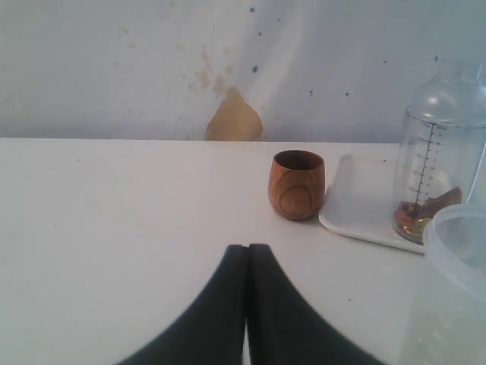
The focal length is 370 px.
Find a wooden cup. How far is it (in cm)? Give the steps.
Location: (297, 184)
Edges: (268, 185), (324, 185)
Size in pixels = 324 - 268 = 56 px
Real size ~ 6.2 cm
Depth = focal length * real size / size in pixels = 370 * 6.2 / 56 = 41.0 cm
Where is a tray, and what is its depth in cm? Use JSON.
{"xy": [358, 201], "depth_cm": 46.1}
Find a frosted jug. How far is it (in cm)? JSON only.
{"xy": [456, 227], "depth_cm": 24.0}
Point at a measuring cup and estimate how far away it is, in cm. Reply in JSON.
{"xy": [439, 145], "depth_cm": 33.9}
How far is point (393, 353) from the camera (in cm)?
26.8
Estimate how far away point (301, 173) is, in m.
0.398
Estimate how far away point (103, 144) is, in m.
0.623
